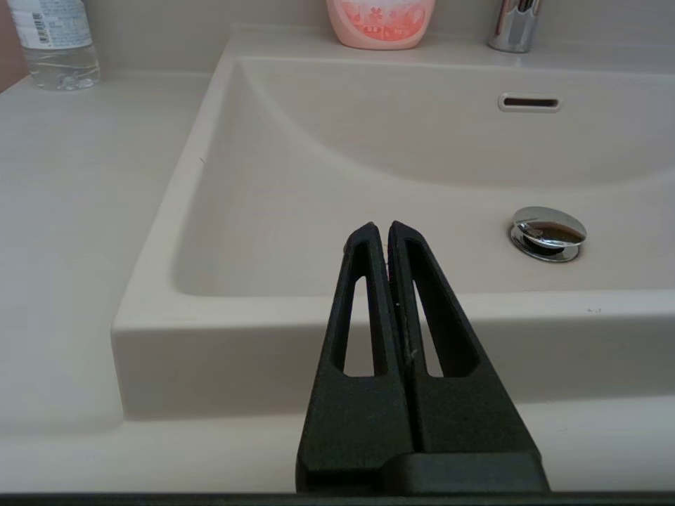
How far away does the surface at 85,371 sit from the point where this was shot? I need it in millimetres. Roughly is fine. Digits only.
217
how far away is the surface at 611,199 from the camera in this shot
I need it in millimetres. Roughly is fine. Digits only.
494
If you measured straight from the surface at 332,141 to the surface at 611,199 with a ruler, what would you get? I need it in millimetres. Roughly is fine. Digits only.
311
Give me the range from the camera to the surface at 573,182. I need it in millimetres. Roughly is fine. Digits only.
503
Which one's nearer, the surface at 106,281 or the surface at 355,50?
surface at 106,281
